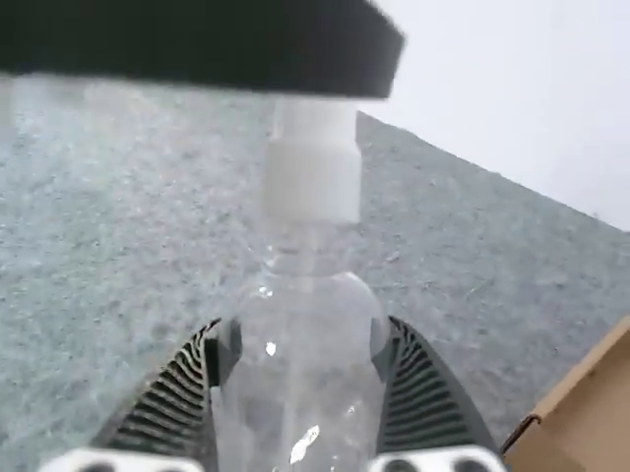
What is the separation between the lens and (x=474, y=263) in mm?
394

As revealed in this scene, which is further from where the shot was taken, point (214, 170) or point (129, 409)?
point (214, 170)

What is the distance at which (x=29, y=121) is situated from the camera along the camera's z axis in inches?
17.55

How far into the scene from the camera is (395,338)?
0.115 meters

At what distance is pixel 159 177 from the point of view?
0.393 meters

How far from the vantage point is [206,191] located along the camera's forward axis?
39.3cm

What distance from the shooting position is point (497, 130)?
0.489 meters

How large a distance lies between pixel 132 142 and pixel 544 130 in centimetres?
41.5

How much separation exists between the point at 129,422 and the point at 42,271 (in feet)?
0.909

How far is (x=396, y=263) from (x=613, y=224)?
257 millimetres

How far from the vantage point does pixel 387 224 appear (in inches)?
16.18

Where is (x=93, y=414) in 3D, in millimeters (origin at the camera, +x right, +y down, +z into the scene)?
(-125, 96, 241)

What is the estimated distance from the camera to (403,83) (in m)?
0.529

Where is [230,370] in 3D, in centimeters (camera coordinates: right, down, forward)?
(-2.3, 3.3, 11.1)

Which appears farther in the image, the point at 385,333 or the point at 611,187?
the point at 611,187

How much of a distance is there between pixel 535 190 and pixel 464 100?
0.127 meters

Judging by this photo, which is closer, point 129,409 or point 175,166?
point 129,409
